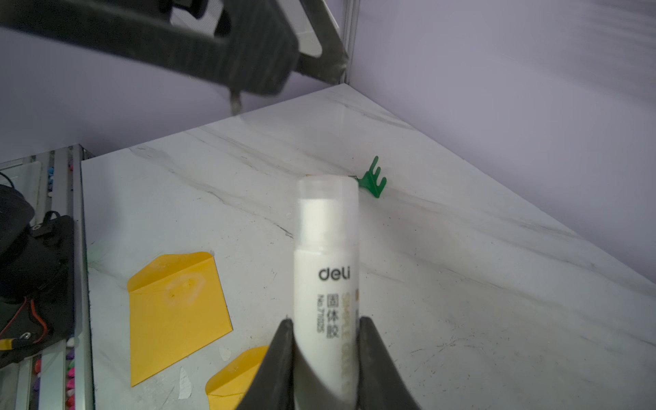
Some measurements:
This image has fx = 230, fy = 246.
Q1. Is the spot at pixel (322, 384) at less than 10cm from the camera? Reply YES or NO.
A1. YES

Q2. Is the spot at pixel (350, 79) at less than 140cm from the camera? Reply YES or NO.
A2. YES

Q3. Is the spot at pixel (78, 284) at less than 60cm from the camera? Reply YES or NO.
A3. YES

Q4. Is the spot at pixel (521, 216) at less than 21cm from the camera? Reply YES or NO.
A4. NO

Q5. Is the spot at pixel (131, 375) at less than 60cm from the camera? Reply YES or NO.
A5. YES

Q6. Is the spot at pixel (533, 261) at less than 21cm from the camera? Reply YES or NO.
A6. NO

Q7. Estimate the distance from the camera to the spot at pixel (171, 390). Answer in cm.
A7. Roughly 25.4cm

